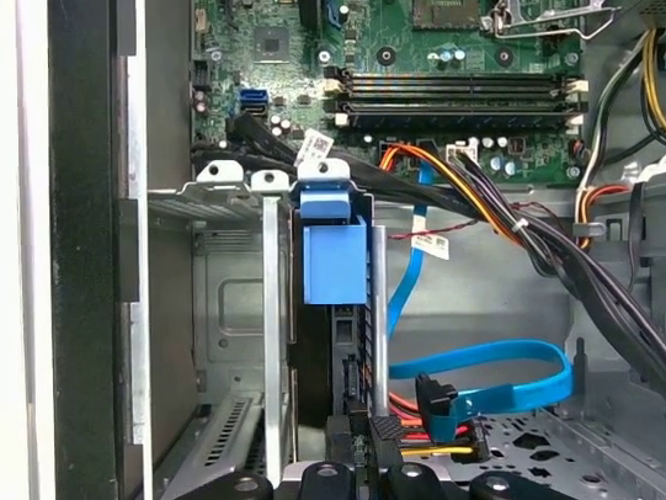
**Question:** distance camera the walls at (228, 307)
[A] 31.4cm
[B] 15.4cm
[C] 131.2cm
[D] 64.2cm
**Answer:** [A]

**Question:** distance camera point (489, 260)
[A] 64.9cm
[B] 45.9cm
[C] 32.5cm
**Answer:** [C]

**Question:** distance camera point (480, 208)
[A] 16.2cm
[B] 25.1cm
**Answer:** [B]

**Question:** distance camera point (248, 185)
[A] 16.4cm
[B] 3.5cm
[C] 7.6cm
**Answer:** [A]

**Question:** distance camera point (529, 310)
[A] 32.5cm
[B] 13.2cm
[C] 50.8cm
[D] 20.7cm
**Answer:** [A]

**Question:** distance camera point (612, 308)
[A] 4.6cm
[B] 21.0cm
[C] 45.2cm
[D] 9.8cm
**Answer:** [B]

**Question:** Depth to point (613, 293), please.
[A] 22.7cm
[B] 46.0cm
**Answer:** [A]

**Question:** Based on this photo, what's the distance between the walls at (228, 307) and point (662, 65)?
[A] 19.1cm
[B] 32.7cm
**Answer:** [B]

